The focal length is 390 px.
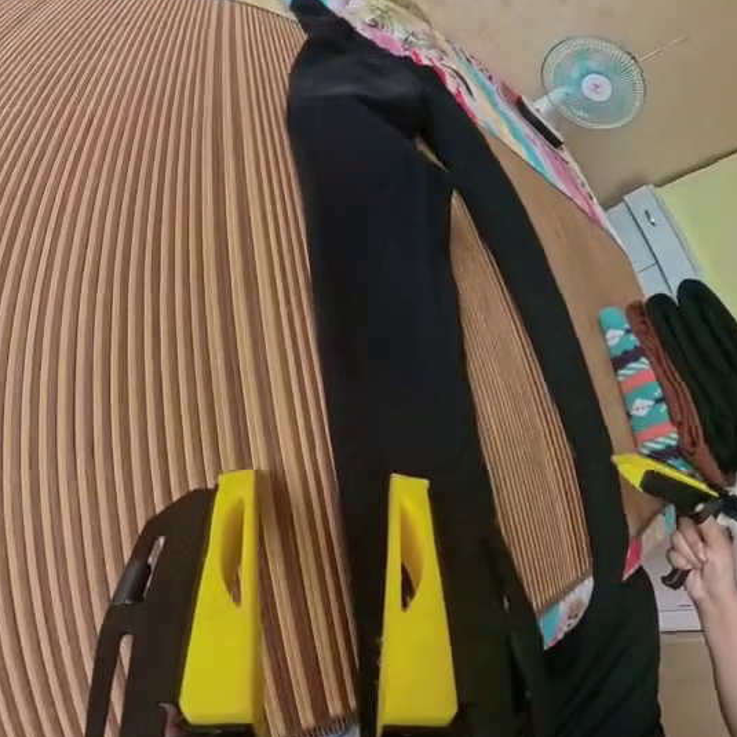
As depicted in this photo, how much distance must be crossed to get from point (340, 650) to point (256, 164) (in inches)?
13.33

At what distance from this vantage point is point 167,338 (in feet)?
0.609

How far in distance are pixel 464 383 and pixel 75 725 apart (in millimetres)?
335

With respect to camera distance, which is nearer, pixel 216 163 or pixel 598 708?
pixel 216 163

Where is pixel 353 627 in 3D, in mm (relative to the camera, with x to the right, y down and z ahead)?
(-6, 137, 177)

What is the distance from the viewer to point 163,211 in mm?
217

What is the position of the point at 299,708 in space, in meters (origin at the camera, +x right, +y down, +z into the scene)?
(-0.032, 0.164, 0.139)

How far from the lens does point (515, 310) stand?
46.3 cm

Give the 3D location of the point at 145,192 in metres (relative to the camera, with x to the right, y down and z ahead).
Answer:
(-0.133, -0.119, 0.214)

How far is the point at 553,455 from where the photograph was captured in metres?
0.388

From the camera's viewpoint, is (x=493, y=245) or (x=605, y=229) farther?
(x=605, y=229)

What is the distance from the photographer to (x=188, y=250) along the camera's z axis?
215 millimetres

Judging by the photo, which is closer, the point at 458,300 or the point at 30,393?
the point at 30,393

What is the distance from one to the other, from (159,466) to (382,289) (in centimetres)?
20.4

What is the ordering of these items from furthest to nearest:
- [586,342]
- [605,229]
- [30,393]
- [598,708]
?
1. [605,229]
2. [586,342]
3. [598,708]
4. [30,393]

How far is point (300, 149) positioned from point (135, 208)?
6.52 inches

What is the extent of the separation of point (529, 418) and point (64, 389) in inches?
15.29

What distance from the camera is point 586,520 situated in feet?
1.260

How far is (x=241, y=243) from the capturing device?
24.2 centimetres

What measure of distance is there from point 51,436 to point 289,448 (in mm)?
120

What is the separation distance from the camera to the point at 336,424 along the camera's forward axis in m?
0.226

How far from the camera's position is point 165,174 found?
0.757 ft

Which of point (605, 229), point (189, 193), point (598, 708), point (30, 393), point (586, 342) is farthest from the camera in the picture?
point (605, 229)
